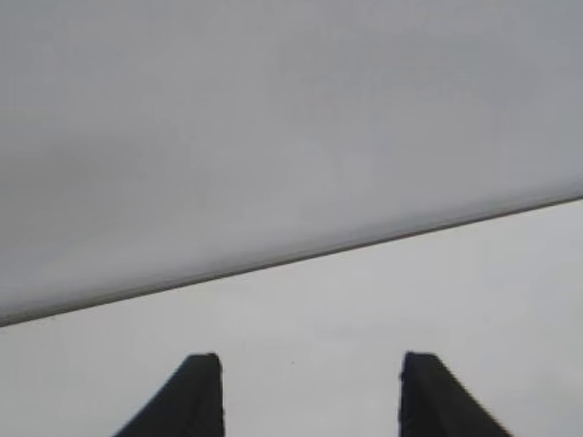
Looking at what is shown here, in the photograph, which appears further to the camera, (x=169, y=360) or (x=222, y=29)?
(x=169, y=360)

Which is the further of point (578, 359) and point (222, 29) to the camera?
point (578, 359)

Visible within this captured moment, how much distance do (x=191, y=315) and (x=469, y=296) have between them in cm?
11.8

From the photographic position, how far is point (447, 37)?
0.817ft

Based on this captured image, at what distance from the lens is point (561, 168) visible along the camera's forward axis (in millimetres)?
336

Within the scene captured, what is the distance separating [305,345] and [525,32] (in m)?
0.14

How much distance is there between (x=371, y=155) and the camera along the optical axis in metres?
0.29

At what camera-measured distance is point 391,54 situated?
9.76 inches

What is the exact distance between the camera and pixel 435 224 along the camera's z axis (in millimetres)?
335

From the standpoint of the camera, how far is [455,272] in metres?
0.31

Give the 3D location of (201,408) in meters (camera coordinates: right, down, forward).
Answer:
(-0.013, 0.027, 0.099)

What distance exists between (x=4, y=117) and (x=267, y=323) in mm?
127

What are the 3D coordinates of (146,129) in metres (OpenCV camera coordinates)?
(-0.049, -0.030, 0.247)

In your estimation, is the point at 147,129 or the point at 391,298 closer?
the point at 147,129

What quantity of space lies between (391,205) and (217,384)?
0.724ft

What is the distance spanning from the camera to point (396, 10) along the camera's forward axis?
23.3cm

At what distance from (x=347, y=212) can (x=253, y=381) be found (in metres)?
0.09

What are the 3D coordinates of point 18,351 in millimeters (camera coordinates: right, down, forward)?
(-105, 51, 279)

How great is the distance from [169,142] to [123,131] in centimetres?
1.7

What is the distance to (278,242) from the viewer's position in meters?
0.32

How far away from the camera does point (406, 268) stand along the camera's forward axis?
0.31 metres
